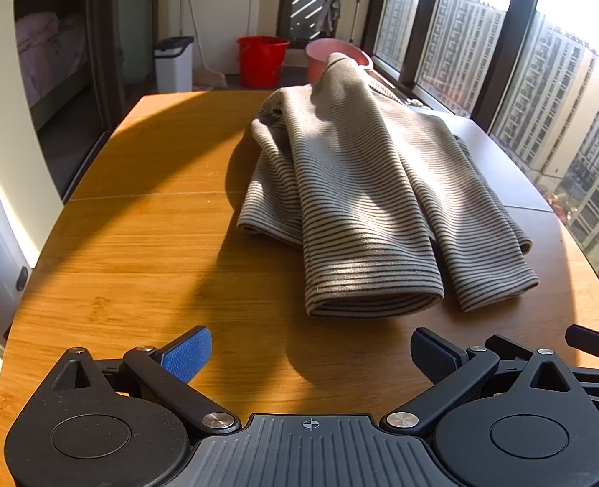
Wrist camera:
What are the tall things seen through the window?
They are high-rise buildings.
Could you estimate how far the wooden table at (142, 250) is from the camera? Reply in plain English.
Somewhere near 21.9 cm.
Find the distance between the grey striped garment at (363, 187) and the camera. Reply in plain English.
Maybe 22.9 cm.
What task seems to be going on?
Folding or handling clothing
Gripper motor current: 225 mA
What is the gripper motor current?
225 mA
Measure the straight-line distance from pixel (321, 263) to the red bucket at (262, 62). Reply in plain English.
I get 185.5 cm.
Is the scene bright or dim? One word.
Bright
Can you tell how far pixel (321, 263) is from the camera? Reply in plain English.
Pixel (321, 263) sits about 18.2 cm away.
